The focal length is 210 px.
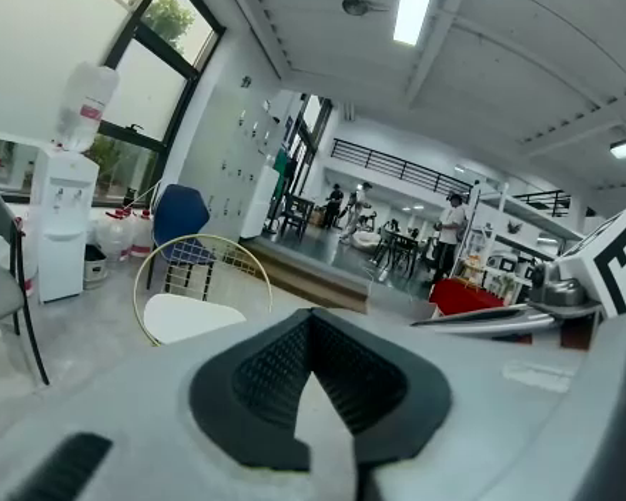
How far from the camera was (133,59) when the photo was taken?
939mm

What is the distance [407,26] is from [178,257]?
7.361 feet

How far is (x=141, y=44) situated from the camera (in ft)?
3.00

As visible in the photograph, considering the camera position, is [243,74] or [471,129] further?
[471,129]

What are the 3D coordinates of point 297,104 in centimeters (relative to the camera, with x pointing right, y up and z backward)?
(-27.5, 266.6, -338.9)

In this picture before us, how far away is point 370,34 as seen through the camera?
4.729 ft

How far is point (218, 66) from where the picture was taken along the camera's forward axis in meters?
1.55

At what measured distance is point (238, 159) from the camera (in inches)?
75.54

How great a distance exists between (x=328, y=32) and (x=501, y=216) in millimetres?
2737

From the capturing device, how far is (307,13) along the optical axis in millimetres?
1343

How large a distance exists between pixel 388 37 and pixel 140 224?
2796mm

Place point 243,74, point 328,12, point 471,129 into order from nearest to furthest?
point 328,12
point 243,74
point 471,129

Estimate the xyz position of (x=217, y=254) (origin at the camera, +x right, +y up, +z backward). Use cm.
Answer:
(-105.7, -7.1, -229.3)

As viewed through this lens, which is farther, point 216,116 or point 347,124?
point 347,124

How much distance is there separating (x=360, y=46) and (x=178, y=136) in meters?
2.16

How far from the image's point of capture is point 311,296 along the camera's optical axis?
234.0cm

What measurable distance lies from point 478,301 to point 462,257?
1.30 meters

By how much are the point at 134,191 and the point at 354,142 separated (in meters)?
4.12

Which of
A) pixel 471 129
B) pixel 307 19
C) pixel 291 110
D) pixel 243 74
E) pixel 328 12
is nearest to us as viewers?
pixel 328 12

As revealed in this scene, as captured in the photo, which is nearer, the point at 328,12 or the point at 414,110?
the point at 328,12

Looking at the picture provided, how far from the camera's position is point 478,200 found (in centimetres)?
242.4

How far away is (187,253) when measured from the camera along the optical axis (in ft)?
4.34

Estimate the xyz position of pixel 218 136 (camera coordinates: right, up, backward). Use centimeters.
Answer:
(-85.3, 100.6, -165.6)
